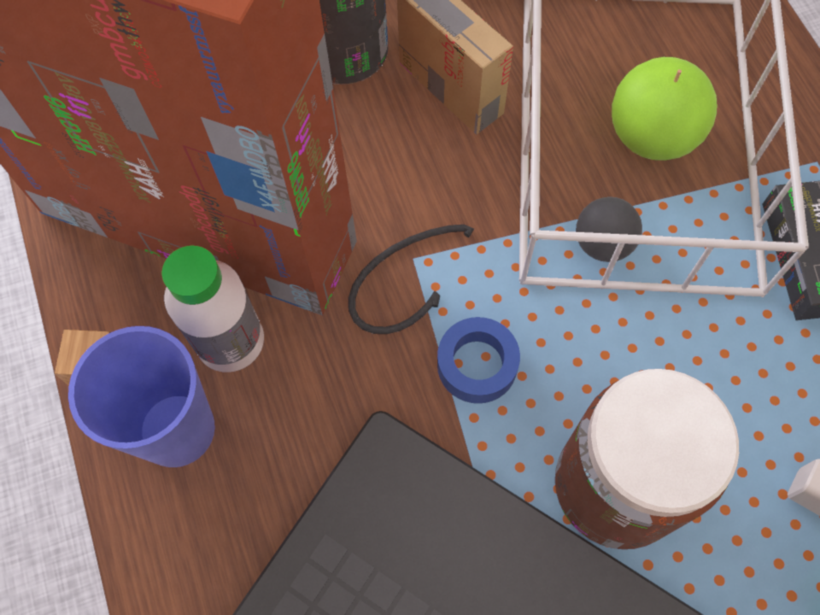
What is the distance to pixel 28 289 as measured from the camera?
1.42 metres

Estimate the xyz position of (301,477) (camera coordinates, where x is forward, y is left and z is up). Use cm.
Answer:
(55.4, 6.7, -10.5)

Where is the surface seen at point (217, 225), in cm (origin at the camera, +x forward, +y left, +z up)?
(51.8, 11.1, 4.8)

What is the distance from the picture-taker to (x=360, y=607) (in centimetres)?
51.2

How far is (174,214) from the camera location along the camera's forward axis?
1.736ft

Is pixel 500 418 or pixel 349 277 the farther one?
pixel 349 277

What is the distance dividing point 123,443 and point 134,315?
0.486ft

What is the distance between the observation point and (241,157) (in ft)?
1.40

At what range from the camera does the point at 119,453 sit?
56.1cm

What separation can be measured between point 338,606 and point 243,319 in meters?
0.17

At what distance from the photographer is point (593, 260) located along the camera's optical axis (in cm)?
60.6

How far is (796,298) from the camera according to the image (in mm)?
581

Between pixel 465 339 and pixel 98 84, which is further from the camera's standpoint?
pixel 465 339

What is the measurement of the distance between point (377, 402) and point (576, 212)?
0.19m

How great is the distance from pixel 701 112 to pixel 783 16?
16.4cm

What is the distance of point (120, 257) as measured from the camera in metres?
0.61
